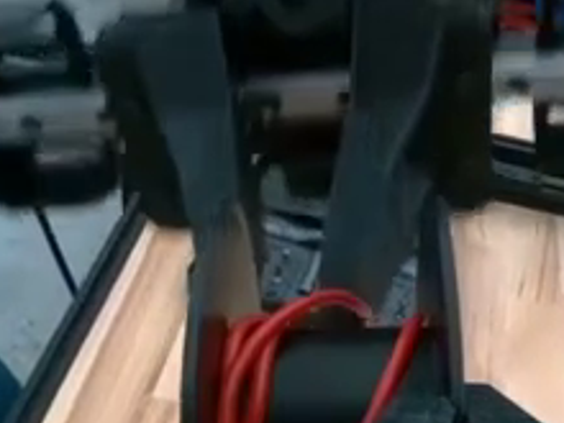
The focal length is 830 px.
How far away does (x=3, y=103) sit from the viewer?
22.0cm

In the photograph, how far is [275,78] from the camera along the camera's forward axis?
0.681 ft

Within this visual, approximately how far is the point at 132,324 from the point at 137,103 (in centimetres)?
37.6

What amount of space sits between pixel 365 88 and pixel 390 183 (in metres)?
0.025

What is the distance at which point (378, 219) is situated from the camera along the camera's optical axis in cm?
15.7

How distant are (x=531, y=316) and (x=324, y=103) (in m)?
0.436

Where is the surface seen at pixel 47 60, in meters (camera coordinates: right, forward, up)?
(-0.058, 0.220, 0.038)

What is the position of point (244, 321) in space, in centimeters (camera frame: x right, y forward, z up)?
(-0.5, 13.1, -1.7)

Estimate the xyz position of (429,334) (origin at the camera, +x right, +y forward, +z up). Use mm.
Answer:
(22, 121, -18)

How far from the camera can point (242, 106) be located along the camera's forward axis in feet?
0.671

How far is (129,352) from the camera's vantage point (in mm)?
534

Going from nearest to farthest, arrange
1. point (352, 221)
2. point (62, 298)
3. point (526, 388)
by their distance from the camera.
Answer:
point (352, 221), point (526, 388), point (62, 298)

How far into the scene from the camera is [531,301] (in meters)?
0.604

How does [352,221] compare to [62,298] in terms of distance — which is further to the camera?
[62,298]

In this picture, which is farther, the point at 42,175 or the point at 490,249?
the point at 490,249

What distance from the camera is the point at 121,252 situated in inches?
23.72

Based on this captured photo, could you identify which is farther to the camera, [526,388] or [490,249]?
[490,249]

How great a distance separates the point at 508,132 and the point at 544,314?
21.8 cm

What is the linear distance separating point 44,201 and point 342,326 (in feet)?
0.422

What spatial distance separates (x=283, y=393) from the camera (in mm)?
123

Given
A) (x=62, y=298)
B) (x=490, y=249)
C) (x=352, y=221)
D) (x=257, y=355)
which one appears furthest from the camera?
(x=62, y=298)

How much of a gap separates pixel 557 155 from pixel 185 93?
0.103 meters

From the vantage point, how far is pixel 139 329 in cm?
54.9
